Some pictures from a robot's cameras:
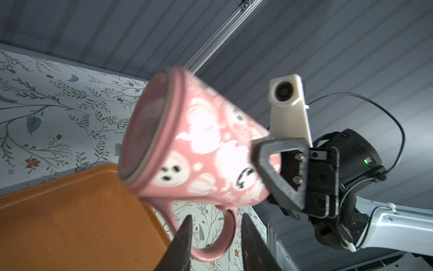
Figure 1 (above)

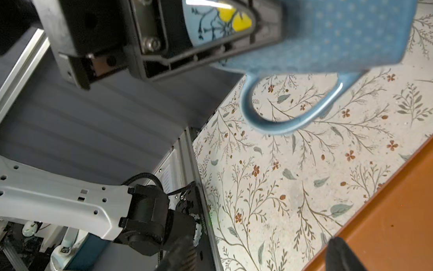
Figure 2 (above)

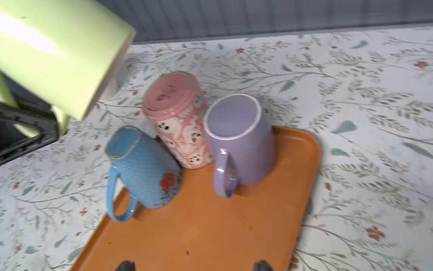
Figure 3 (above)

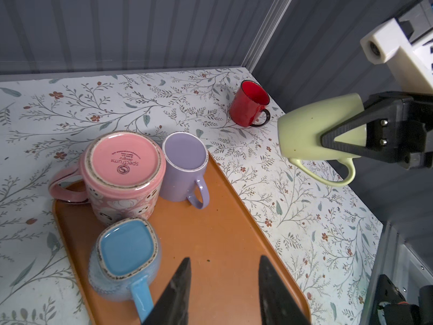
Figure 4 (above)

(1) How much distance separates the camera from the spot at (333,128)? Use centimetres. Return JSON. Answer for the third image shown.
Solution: {"value_cm": 37.4}
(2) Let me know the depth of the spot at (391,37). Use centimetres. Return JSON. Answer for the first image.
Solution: {"value_cm": 46.9}
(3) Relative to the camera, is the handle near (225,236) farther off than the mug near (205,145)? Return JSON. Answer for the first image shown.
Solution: {"value": true}
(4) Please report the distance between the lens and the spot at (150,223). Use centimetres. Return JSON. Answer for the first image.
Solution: {"value_cm": 26.9}
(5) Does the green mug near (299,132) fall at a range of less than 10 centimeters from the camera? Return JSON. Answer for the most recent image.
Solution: {"value": false}
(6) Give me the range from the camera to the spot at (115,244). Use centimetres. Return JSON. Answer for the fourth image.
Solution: {"value_cm": 17.7}
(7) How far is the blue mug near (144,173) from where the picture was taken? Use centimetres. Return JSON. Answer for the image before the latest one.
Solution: {"value_cm": 34.0}
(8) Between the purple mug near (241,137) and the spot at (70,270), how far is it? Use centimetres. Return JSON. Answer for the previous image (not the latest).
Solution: {"value_cm": 30.0}
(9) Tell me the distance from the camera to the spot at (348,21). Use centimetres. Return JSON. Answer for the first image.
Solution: {"value_cm": 49.5}
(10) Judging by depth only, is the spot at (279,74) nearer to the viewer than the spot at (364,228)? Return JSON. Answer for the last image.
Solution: {"value": false}
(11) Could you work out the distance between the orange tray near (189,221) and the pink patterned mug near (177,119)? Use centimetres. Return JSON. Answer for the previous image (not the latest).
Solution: {"value_cm": 13.2}
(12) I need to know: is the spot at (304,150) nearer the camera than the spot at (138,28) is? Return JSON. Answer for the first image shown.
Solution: {"value": true}
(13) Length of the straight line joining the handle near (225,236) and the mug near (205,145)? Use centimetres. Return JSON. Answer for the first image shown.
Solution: {"value_cm": 10.3}
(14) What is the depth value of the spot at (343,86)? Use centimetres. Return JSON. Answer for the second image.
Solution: {"value_cm": 13.5}
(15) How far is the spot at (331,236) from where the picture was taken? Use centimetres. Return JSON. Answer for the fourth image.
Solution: {"value_cm": 44.0}
